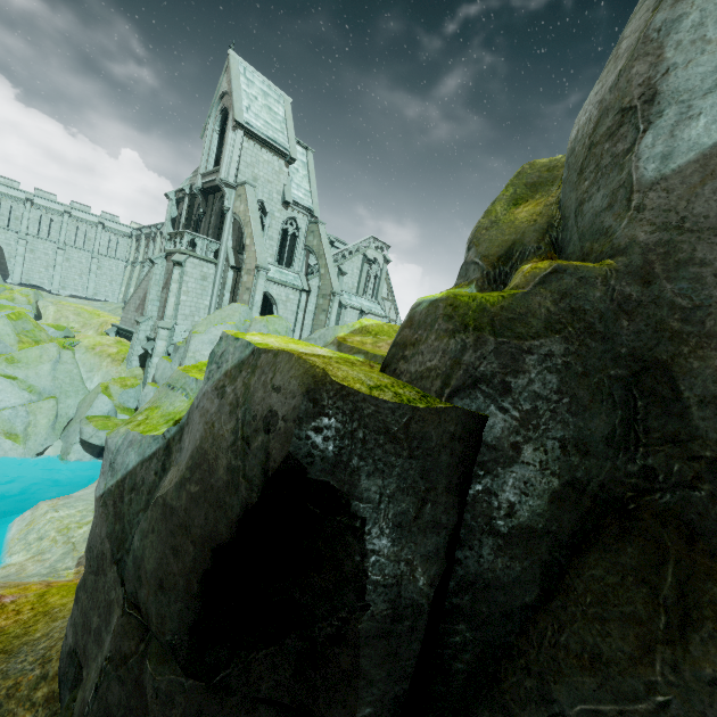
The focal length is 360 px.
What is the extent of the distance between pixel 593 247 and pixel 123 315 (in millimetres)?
37144

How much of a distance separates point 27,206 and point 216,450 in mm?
60792

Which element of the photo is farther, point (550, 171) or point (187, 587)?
point (550, 171)

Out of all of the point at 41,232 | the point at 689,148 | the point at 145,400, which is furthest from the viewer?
the point at 41,232

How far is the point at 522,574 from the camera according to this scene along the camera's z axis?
7.52ft

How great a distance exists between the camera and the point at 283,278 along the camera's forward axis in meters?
29.8

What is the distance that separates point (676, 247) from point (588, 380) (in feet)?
2.97

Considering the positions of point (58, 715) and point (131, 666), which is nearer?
point (131, 666)

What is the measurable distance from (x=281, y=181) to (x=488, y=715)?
3222 centimetres

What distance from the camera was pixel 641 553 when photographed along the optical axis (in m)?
2.06

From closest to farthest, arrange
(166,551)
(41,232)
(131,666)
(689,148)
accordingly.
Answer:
(689,148)
(166,551)
(131,666)
(41,232)

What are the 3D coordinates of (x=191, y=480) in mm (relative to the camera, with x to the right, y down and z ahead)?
(-1162, 855, 2546)

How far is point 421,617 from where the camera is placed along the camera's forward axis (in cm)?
214

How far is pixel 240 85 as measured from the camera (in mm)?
26267

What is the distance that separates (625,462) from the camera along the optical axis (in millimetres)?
2233

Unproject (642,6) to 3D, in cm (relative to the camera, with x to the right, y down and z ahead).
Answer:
(213, -264, 273)

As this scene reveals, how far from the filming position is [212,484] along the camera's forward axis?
2.39 m

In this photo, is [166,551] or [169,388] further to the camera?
[169,388]

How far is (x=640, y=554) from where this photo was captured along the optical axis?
6.76ft

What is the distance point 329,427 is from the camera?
2012 millimetres

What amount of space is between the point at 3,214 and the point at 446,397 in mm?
61895

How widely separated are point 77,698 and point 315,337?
17.0 ft

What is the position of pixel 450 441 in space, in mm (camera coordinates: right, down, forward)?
(548, 493, 2168)
